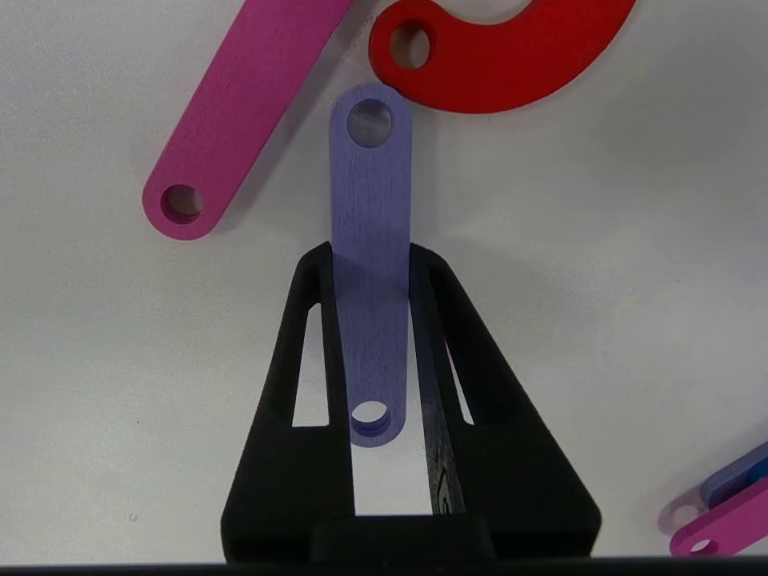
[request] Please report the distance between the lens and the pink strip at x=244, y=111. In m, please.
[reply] 0.112 meters
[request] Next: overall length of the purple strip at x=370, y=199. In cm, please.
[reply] 8.5 centimeters
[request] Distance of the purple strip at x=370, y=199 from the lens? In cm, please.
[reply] 11.0 centimeters
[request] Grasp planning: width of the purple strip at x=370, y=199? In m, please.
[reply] 0.017 meters
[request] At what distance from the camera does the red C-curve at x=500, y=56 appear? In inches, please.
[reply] 4.5 inches
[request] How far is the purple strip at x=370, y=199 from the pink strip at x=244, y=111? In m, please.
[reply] 0.034 meters
